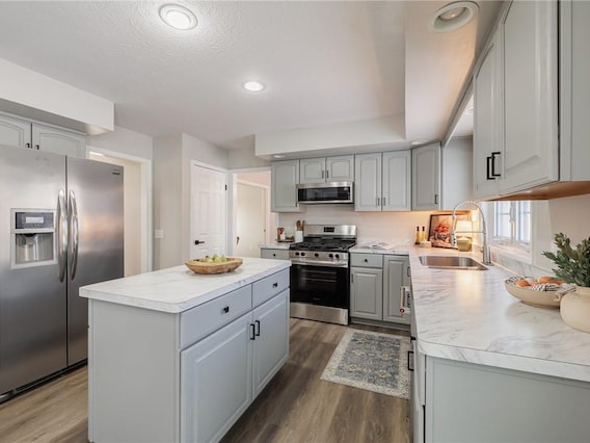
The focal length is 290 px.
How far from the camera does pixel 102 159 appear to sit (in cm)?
413

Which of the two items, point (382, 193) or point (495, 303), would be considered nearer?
point (495, 303)

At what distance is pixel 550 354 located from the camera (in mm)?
759

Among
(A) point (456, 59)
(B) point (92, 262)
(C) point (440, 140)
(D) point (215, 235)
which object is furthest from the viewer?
(D) point (215, 235)

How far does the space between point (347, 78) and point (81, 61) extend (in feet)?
6.43

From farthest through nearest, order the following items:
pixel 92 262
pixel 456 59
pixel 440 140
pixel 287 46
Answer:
pixel 440 140 > pixel 92 262 > pixel 287 46 > pixel 456 59

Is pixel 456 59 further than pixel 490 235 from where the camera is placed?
No

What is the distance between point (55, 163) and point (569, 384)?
10.0ft

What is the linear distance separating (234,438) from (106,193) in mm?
2189

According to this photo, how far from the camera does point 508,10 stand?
1.11 m

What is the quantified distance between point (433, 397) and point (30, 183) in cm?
274

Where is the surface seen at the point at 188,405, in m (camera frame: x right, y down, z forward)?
(-0.48, 0.83, 1.30)

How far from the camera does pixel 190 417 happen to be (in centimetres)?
132

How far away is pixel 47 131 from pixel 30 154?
59 centimetres

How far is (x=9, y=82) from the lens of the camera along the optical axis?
205 cm

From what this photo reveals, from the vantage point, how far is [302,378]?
90.2 inches

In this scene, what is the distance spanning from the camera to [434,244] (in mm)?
3542

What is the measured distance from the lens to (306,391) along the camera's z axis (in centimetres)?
211

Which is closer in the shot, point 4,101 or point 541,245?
point 541,245

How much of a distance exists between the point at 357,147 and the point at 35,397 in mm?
3595

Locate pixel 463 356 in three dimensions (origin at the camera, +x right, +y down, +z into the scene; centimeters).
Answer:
(46, 37, 80)

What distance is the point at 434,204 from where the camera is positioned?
3.19 m

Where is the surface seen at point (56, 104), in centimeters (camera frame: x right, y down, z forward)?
(-193, -95, 232)
